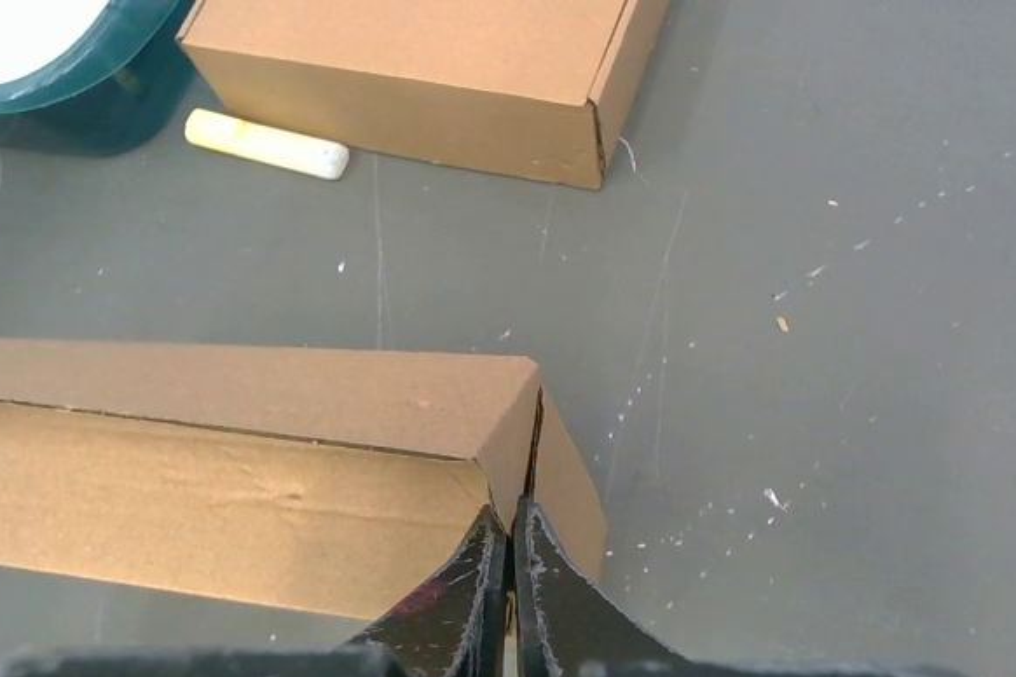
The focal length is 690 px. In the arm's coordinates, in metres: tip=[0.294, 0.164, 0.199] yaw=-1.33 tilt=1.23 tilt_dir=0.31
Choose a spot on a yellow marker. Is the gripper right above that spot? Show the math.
Yellow marker: pixel (318, 157)
Going straight down, the gripper lands at: (592, 601)
Gap right in the image ≈ -0.159 m
Gap up in the image ≈ 0.265 m
Image right, in the arm's axes = (cos(yaw), sin(yaw)) = (cos(-1.33), sin(-1.33)) = (0.238, -0.971)
Image up, in the arm's axes = (-sin(yaw), cos(yaw)) = (0.971, 0.238)
Move = gap right · image right + gap up · image up = -0.159 · (0.238, -0.971) + 0.265 · (0.971, 0.238) = (0.219, 0.217) m
Goal = tip + move = (0.294, 0.164) + (0.219, 0.217) = (0.513, 0.381) m
Length of the move = √(0.219² + 0.217²) = 0.308 m
Lined up (within 0.02 m)? 0.308 ≥ 0.02, so no
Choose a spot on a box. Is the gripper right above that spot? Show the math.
Box: pixel (288, 478)
Going straight down, the gripper lands at: (592, 601)
Gap right in the image ≈ -0.056 m
Gap up in the image ≈ 0.012 m
Image right, in the arm's axes = (cos(yaw), sin(yaw)) = (cos(-1.33), sin(-1.33)) = (0.238, -0.971)
Image up, in the arm's axes = (-sin(yaw), cos(yaw)) = (0.971, 0.238)
Move = gap right · image right + gap up · image up = -0.056 · (0.238, -0.971) + 0.012 · (0.971, 0.238) = (-0.002, 0.057) m
Goal = tip + move = (0.294, 0.164) + (-0.002, 0.057) = (0.292, 0.221) m
Length of the move = √((-0.002)² + 0.057²) = 0.057 m
Lined up (within 0.02 m)? 0.057 ≥ 0.02, so no
